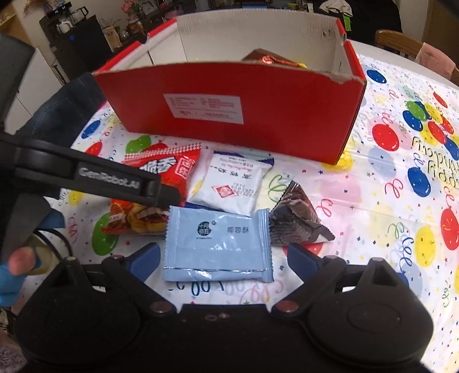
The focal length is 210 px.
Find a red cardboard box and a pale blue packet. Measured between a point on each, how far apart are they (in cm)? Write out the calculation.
Red cardboard box: pixel (185, 83), depth ≈ 17.1 cm
Pale blue packet: pixel (208, 245), depth ≈ 15.8 cm
Offset across the image ≈ 13.9 cm
Depth offset = 17.1 - 15.8 = 1.3 cm
Total distance = sqrt(offset across the image^2 + depth offset^2) = sqrt(13.9^2 + 1.3^2) = 14.0 cm
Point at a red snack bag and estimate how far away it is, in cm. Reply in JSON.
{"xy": [128, 218], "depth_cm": 17.6}
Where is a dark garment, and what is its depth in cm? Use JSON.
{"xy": [61, 118], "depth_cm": 40.0}
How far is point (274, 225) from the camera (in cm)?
16.4
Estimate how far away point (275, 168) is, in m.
0.213
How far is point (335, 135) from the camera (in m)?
0.168
